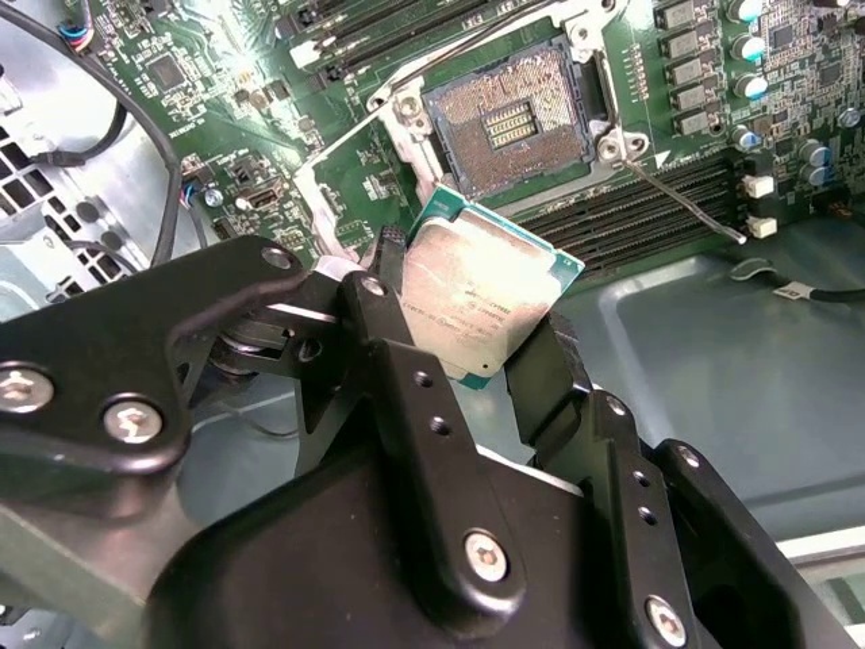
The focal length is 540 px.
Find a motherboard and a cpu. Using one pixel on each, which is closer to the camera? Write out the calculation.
Motherboard: at (203, 95), depth: about 21.8 cm
Cpu: at (480, 300), depth: about 14.5 cm
Depths: 14.5 < 21.8
Answer: cpu
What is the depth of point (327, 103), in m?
0.219
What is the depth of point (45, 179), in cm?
23.8
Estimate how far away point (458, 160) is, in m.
0.227
